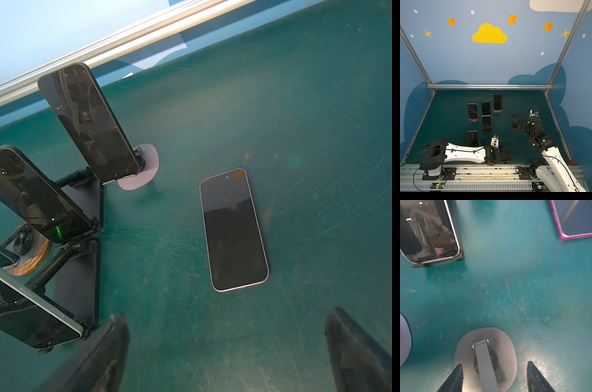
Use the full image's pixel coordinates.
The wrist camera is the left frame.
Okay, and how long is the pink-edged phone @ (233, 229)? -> 14.8cm
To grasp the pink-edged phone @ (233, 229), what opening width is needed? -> 7.1cm
